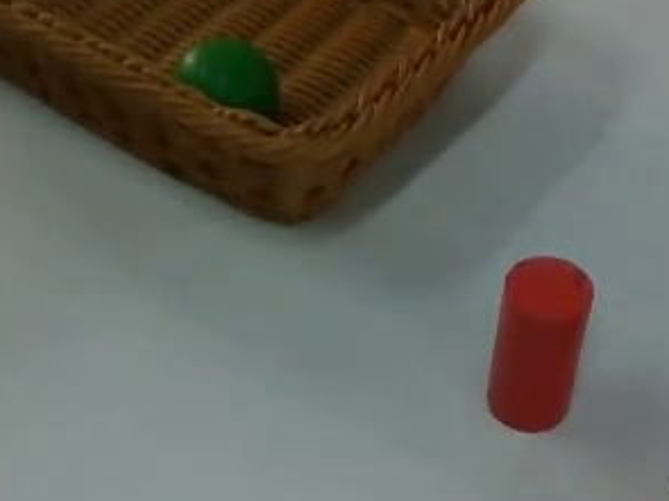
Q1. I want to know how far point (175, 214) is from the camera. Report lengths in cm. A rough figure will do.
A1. 57

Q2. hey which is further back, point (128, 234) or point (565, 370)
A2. point (128, 234)

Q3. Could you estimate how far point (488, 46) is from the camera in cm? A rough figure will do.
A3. 65

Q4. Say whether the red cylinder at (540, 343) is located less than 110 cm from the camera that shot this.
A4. Yes

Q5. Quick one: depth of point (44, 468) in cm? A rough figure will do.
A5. 47

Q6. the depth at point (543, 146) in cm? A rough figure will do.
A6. 60

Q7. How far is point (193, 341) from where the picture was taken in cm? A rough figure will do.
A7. 52

